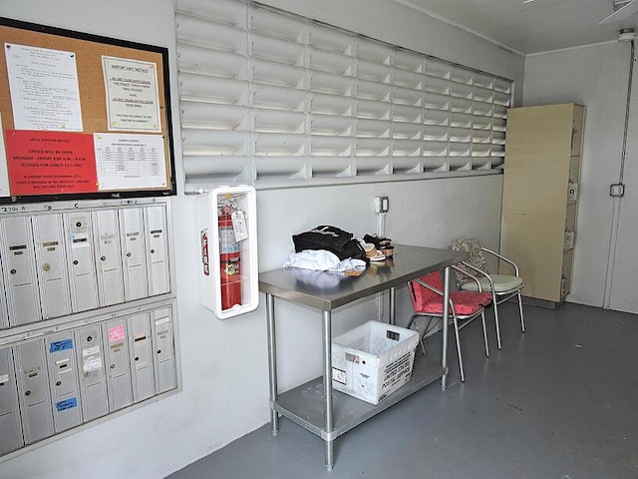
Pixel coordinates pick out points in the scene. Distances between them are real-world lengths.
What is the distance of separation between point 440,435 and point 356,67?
2359 millimetres

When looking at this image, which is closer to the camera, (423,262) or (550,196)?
(423,262)

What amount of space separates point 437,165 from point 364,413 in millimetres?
2298

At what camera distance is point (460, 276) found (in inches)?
167

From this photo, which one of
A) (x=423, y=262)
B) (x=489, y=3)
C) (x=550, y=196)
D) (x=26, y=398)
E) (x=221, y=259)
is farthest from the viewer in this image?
(x=550, y=196)

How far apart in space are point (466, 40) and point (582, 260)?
266 cm

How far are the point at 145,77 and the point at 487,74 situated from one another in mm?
3582

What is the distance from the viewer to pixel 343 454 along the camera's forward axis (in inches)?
97.5

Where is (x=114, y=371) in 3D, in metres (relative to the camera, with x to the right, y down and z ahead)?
(-0.93, 0.60, 2.08)

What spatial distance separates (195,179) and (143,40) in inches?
26.3

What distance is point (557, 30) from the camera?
13.8 ft

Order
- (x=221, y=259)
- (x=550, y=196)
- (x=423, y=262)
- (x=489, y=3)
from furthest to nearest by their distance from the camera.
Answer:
(x=550, y=196) > (x=489, y=3) > (x=423, y=262) > (x=221, y=259)

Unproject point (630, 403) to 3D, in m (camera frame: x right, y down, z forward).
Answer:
(1.99, 1.05, 2.95)

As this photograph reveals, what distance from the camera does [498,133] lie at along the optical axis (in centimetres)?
484

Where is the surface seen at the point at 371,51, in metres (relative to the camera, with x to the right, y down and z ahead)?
(0.36, -1.30, 3.20)

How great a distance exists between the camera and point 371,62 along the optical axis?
321 centimetres

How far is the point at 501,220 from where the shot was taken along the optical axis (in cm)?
505

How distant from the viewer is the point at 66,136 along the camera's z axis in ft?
6.06

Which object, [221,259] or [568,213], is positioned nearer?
[221,259]

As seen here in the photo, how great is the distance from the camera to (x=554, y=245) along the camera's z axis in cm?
467

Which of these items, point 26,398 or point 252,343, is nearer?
point 26,398

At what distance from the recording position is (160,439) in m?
2.28

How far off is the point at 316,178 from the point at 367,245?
1.75 ft
